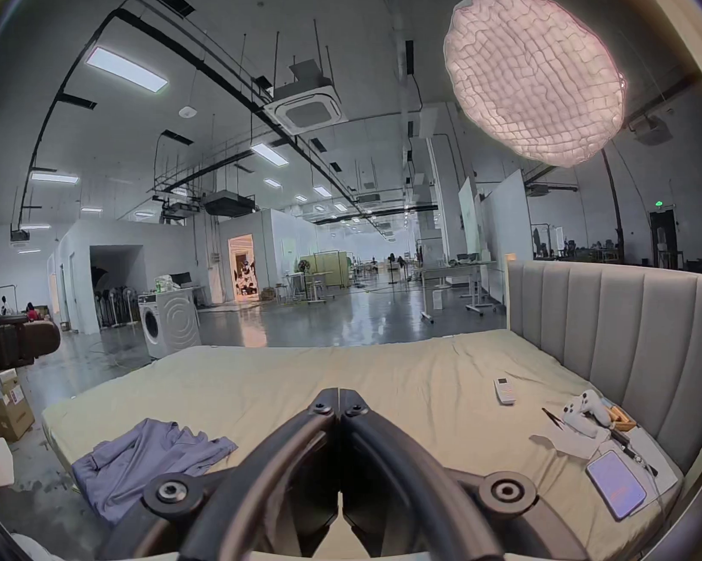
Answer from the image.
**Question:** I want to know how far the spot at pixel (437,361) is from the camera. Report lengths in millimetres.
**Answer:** Roughly 898 millimetres

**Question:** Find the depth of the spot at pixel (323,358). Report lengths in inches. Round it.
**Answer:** Roughly 43 inches

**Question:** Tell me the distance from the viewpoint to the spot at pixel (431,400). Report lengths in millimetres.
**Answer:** Roughly 636 millimetres

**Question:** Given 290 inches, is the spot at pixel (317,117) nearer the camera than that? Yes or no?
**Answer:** Yes

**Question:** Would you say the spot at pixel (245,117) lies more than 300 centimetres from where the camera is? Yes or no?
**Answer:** Yes

